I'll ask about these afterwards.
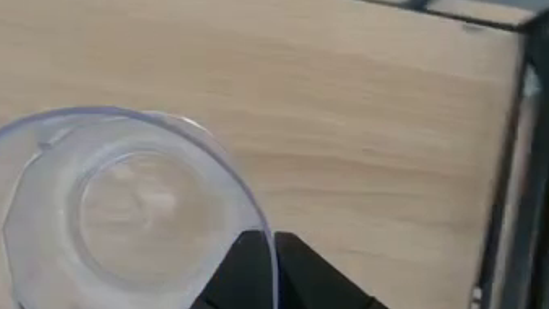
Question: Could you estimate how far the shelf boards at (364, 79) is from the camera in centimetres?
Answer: approx. 26.6cm

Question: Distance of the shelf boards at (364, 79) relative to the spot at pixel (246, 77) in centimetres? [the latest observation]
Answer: approx. 5.9cm

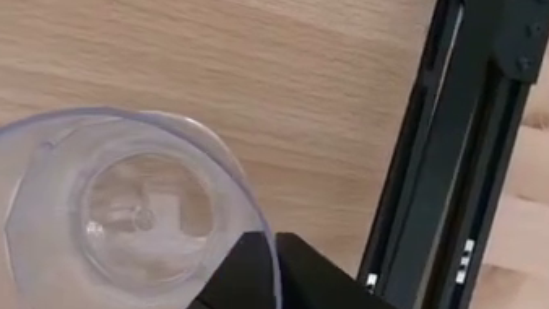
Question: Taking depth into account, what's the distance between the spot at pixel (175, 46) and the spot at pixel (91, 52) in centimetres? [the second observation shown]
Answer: approx. 2.8cm

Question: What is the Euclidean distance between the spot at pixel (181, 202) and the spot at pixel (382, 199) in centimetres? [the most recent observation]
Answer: approx. 7.0cm

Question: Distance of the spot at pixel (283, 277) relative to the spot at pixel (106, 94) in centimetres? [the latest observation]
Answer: approx. 11.0cm

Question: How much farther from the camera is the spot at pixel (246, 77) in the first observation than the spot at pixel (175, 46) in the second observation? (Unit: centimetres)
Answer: 8.8cm

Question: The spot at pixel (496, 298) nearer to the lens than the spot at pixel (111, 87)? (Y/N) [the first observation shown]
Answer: N

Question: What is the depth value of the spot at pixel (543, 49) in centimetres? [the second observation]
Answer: approx. 32.3cm

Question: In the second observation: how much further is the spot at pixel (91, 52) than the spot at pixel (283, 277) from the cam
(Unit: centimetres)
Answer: approx. 8.2cm

